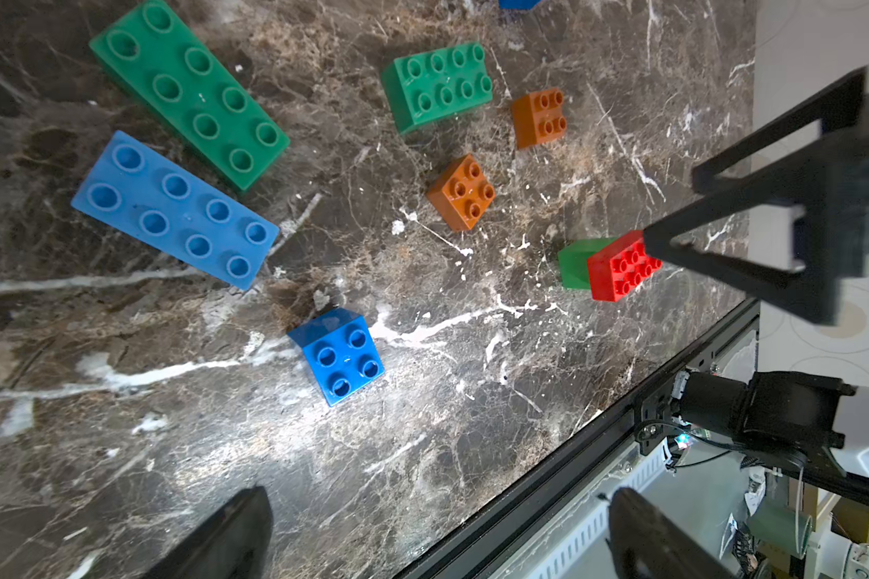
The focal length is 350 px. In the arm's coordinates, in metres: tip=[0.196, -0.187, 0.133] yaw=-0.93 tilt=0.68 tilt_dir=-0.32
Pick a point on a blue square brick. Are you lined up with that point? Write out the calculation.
Blue square brick: at (340, 354)
Spot straight below the gripper: (337, 406)
Offset right in the image ≈ 0.003 m
Offset up in the image ≈ 0.024 m
Image right, in the arm's axes = (cos(yaw), sin(yaw)) = (cos(-0.93), sin(-0.93)) = (0.598, -0.802)
Image up, in the arm's axes = (-sin(yaw), cos(yaw)) = (0.802, 0.598)
Move = offset right × image right + offset up × image up = 0.003 × (0.598, -0.802) + 0.024 × (0.802, 0.598) = (0.021, 0.012) m
New position = tip + move = (0.196, -0.187) + (0.021, 0.012) = (0.217, -0.175) m
Distance to move = √(0.021² + 0.012²) = 0.024 m
Lined up (within 0.02 m)? 0.024 ≥ 0.02, so no
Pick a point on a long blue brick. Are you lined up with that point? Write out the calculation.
Long blue brick: at (174, 212)
Spot straight below the gripper: (337, 406)
Offset right in the image ≈ -0.059 m
Offset up in the image ≈ 0.084 m
Image right, in the arm's axes = (cos(yaw), sin(yaw)) = (cos(-0.93), sin(-0.93)) = (0.598, -0.802)
Image up, in the arm's axes = (-sin(yaw), cos(yaw)) = (0.802, 0.598)
Move = offset right × image right + offset up × image up = -0.059 × (0.598, -0.802) + 0.084 × (0.802, 0.598) = (0.032, 0.098) m
New position = tip + move = (0.196, -0.187) + (0.032, 0.098) = (0.228, -0.089) m
Distance to move = √(0.032² + 0.098²) = 0.103 m
Lined up (within 0.02 m)? 0.103 ≥ 0.02, so no
